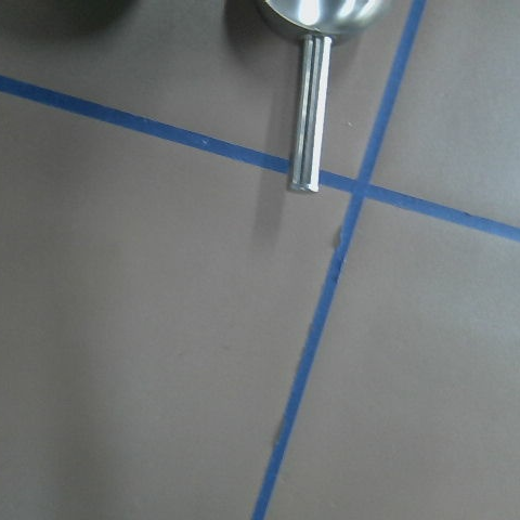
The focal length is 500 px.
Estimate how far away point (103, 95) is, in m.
0.332
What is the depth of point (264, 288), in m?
0.363
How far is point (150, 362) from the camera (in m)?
0.359
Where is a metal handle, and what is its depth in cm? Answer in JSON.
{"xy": [316, 46], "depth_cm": 30.2}
